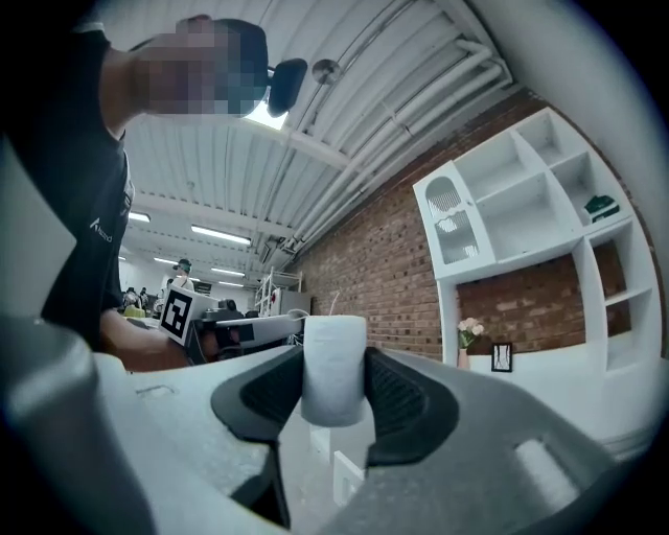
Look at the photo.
Q: i need the depth for pixel <304, 207>
[feet] No need to be exact.
A: I'd estimate 9 feet.
Q: Do you think pixel <416, 209> or pixel <358, 278> is closer to the camera?
A: Pixel <416, 209> sits closer.
Q: How much distance separates the camera from pixel <289, 297>? [feet] No need to be exact.
A: I'd estimate 8 feet.
Q: Pixel <328, 293> vs pixel <255, 328>, which is nearer the lens?
A: The nearer one is pixel <255, 328>.
Q: 0.22 feet: is pixel <208, 324> farther than that from the camera? Return a boolean.
A: true
Q: Estimate the true distance between pixel <358, 278> and pixel <304, 207>. [feet] No need to be exact.
A: About 6 feet apart.
